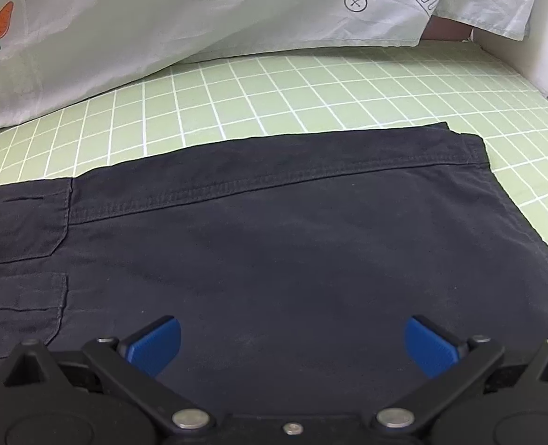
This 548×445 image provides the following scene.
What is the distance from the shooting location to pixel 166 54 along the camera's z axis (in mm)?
393

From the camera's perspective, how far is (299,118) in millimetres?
344

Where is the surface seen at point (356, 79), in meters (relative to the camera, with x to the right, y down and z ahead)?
(0.101, -0.180, 0.403)

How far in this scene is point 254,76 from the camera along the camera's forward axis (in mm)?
405

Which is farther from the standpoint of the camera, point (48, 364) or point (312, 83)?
point (312, 83)

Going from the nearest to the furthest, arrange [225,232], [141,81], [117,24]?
[225,232], [117,24], [141,81]

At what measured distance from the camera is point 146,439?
0.05 meters

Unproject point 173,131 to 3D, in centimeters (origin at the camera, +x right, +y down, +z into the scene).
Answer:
(-10.3, -9.2, 33.5)

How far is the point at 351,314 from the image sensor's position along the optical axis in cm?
19.5

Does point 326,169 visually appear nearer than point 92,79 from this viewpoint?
Yes

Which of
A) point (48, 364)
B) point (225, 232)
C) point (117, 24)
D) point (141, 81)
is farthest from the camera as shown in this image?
point (141, 81)

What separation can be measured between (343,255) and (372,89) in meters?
0.26

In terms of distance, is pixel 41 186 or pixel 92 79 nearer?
pixel 41 186

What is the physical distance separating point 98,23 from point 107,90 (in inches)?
3.93

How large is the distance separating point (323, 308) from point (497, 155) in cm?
26.9

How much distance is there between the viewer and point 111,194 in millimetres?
247

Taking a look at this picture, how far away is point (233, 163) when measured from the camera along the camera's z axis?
10.31 inches

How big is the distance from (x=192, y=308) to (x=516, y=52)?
2.129 ft

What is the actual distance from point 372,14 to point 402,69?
9.0cm

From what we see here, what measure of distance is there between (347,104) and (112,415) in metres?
0.37

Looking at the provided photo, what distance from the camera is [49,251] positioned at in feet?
0.72

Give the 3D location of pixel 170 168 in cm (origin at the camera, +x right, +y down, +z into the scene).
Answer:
(-8.0, -4.1, 25.7)

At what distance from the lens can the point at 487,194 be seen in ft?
0.85
